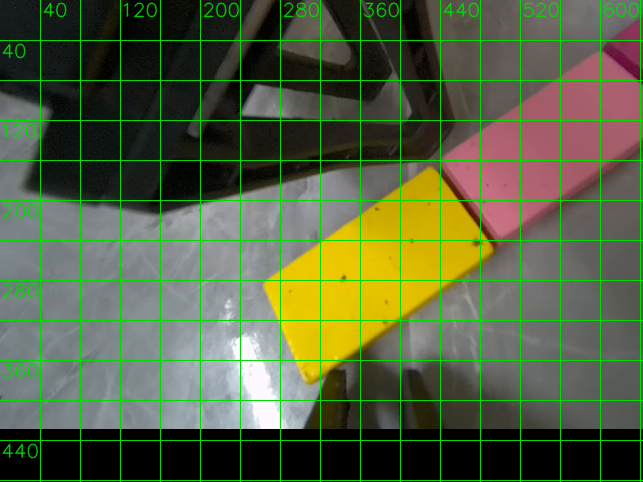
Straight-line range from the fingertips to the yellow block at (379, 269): 3 cm.
